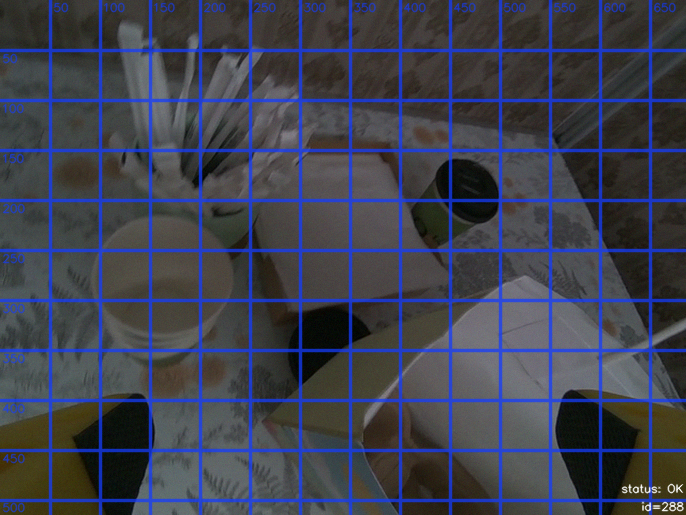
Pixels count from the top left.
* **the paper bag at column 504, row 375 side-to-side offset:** right: 9.1 centimeters
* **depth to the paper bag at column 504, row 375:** 24.5 centimeters
